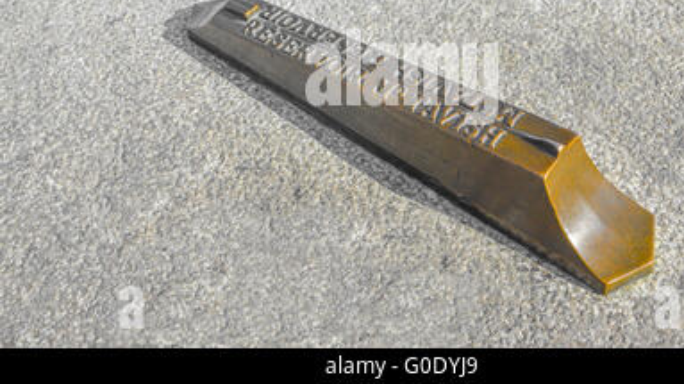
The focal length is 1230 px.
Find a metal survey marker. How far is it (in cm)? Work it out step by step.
Location: (447, 140)
Endpoints: (204, 4), (650, 254)
Span in pixels = √((650 - 204)² + (254 - 4)²) = 511 px
Physical span ≈ 25.0 cm
Depth = focal length × physical span / span in pixels = 1230 × 25.0 / 511 = 60.2 cm
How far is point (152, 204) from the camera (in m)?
0.647
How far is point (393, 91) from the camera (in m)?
0.633
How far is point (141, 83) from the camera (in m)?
0.723
